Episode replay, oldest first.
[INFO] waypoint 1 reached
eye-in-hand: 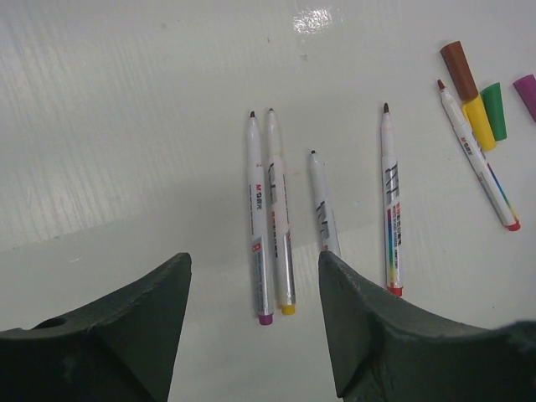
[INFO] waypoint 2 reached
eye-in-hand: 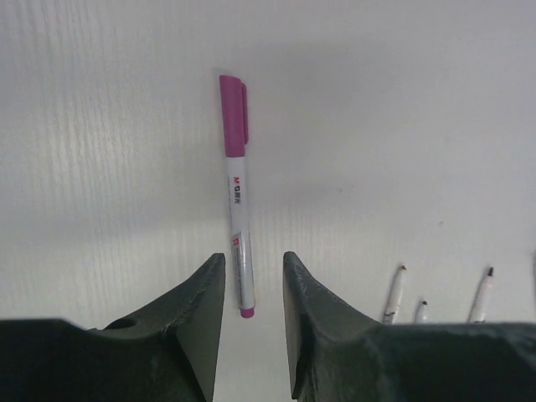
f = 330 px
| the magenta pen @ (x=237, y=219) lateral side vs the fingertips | left |
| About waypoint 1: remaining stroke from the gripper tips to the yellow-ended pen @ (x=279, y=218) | 4.8 centimetres |
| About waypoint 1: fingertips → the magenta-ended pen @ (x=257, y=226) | 5.4 centimetres |
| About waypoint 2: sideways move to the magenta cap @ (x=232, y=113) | left by 1.1 centimetres |
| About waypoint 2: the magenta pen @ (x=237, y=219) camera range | 18.7 centimetres |
